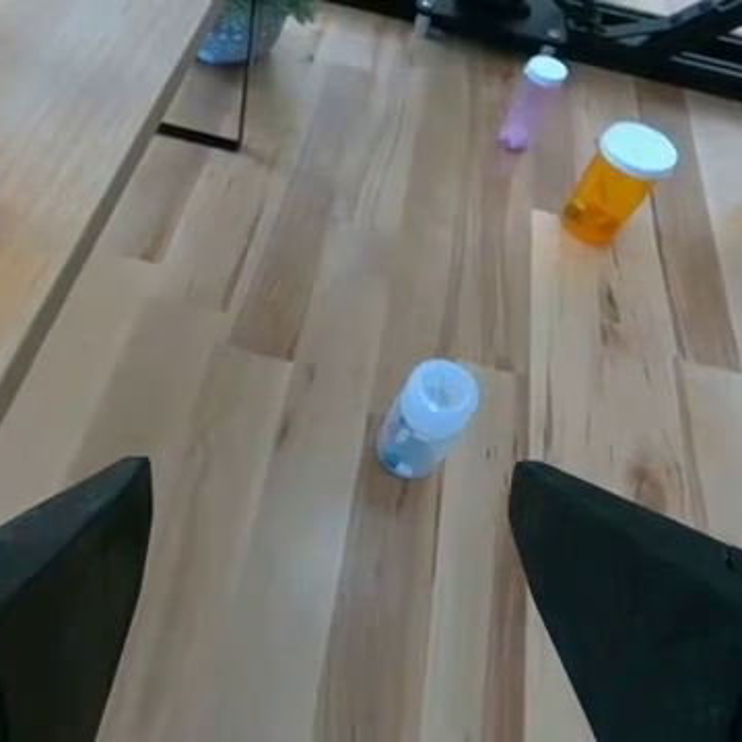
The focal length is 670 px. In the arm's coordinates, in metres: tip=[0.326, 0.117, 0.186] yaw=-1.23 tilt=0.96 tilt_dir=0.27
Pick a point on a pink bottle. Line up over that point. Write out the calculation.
Pink bottle: at (543, 71)
Spot straight below the gripper: (257, 706)
Error right in the image: about 0.180 m
Error up in the image: about 0.384 m
Image right, in the arm's axes = (cos(yaw), sin(yaw)) = (cos(-1.23), sin(-1.23)) = (0.334, -0.942)
Image up, in the arm's axes = (-sin(yaw), cos(yaw)) = (0.942, 0.334)
Move = error right * image right + error up * image up = 0.180 * (0.334, -0.942) + 0.384 * (0.942, 0.334) = (0.422, -0.041) m
New position = tip + move = (0.326, 0.117) + (0.422, -0.041) = (0.748, 0.076) m
Distance to move = sqrt(0.422^2 + (-0.041)^2) = 0.424 m
Lined up before moving (within 0.02 m)? 0.424 >= 0.02, so no
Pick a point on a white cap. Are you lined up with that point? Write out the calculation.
White cap: at (639, 151)
Spot straight below the gripper: (257, 706)
Error right in the image: about 0.222 m
Error up in the image: about 0.301 m
Image right, in the arm's axes = (cos(yaw), sin(yaw)) = (cos(-1.23), sin(-1.23)) = (0.334, -0.942)
Image up, in the arm's axes = (-sin(yaw), cos(yaw)) = (0.942, 0.334)
Move = error right * image right + error up * image up = 0.222 * (0.334, -0.942) + 0.301 * (0.942, 0.334) = (0.358, -0.109) m
New position = tip + move = (0.326, 0.117) + (0.358, -0.109) = (0.684, 0.008) m
Distance to move = sqrt(0.358^2 + (-0.109)^2) = 0.374 m
Lined up (within 0.02 m)? 0.374 >= 0.02, so no
